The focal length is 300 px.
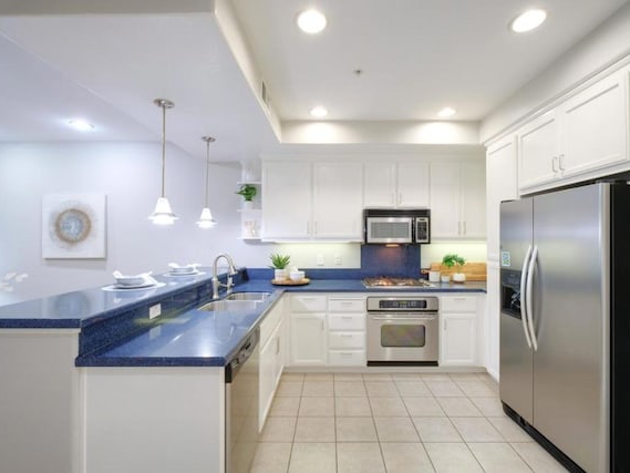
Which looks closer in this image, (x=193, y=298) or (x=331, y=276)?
(x=193, y=298)

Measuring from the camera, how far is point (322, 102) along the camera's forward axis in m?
2.71

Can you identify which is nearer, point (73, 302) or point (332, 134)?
point (73, 302)

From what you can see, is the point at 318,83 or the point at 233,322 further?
the point at 318,83

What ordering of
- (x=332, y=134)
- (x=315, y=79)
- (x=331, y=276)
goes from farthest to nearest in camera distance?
(x=331, y=276), (x=332, y=134), (x=315, y=79)

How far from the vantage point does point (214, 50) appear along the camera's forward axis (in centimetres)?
152

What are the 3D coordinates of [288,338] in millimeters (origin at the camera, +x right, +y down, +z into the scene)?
(-268, 1048, 3138)

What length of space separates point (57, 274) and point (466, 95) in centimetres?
499

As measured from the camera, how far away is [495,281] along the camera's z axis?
2.78m

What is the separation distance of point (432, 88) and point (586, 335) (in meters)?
1.99

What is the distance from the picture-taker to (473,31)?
1748 millimetres

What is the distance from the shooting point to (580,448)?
161 centimetres

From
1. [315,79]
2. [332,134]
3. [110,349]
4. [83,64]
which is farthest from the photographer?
[332,134]

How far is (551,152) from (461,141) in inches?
45.1

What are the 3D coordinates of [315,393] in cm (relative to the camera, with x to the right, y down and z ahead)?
(0, 141, 273)

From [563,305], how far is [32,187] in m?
5.51

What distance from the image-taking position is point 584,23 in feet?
5.48

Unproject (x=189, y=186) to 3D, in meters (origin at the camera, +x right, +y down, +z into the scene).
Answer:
(-1.56, -0.62, 3.88)

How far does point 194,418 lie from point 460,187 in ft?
10.8

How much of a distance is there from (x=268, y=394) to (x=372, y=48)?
99.2 inches

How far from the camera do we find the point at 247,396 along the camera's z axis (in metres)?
1.61

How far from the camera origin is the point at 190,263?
3871 millimetres

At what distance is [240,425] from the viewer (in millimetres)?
1498
